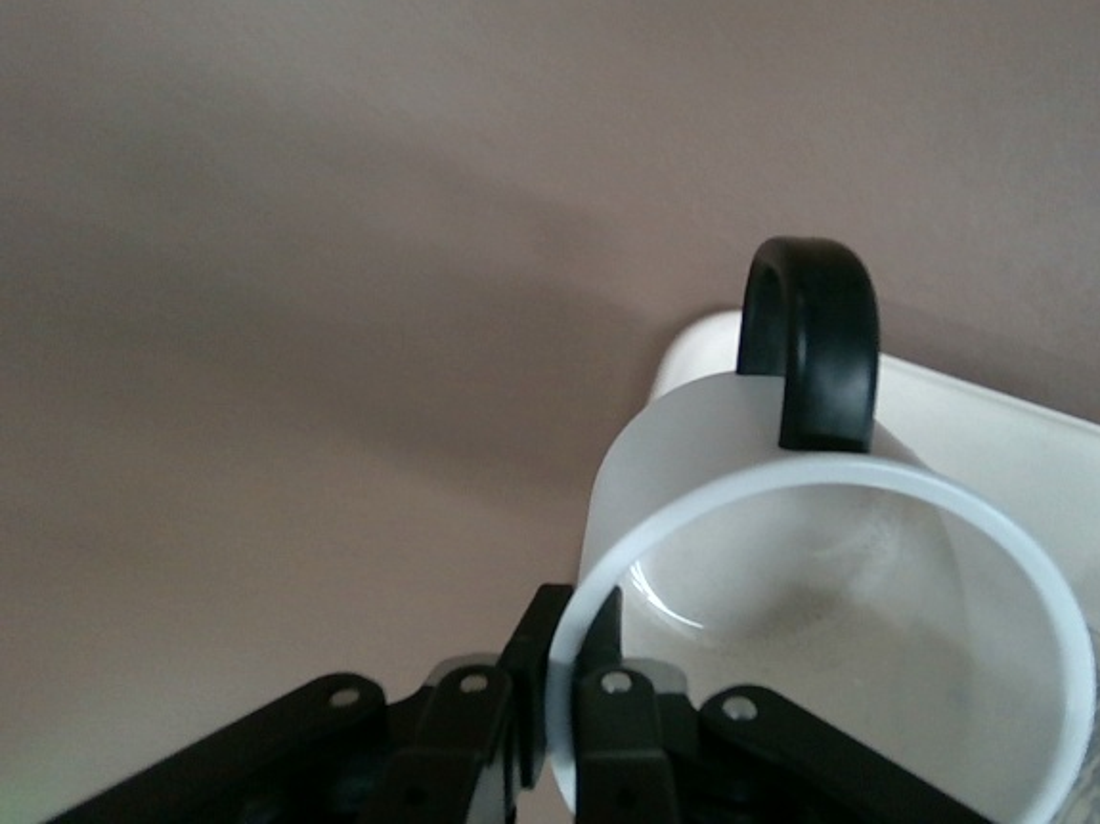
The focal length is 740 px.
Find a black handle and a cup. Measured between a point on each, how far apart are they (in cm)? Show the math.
Black handle: at (810, 331), depth: about 12.2 cm
Cup: at (785, 551), depth: about 19.2 cm
Difference across the image: about 5.4 cm
Depth difference = 19.2 - 12.2 = 7.0 cm
Straight-line distance = sqrt(difference across the image^2 + depth difference^2) = sqrt(5.4^2 + 7.0^2) = 8.8 cm
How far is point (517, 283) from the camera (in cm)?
31.8
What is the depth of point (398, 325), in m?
0.33
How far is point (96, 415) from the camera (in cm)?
34.4
